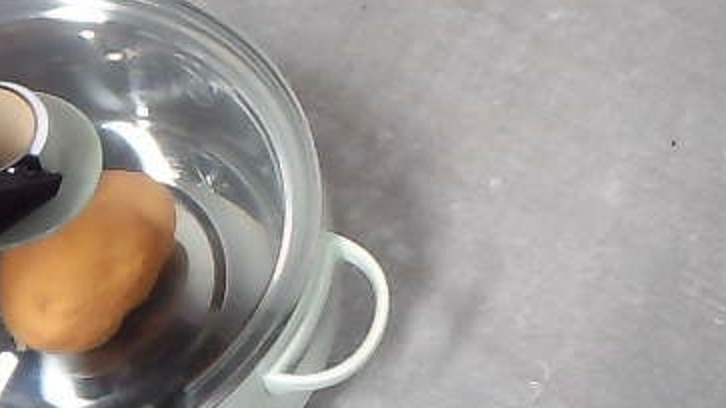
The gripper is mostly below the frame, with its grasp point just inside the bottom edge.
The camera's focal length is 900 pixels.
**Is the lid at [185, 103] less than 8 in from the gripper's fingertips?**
No.

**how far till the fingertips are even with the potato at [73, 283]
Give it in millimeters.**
249 mm forward.

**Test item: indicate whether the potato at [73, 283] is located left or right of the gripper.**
Easy: left.

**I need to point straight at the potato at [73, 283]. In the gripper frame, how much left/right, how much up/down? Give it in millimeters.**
You'd move 178 mm left and 94 mm down.

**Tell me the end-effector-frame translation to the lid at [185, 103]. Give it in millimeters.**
You'd move 142 mm left, 30 mm down and 319 mm forward.

